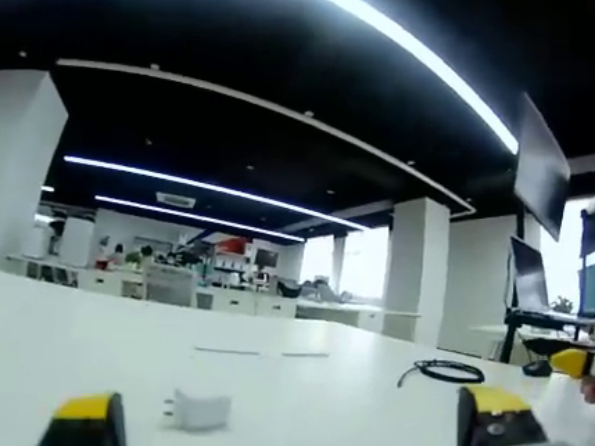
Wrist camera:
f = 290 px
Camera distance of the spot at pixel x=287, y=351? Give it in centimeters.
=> 62.0 centimeters
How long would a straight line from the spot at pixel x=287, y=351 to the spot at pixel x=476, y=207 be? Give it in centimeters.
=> 505.1 centimeters
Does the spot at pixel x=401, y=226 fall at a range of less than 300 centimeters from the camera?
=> No
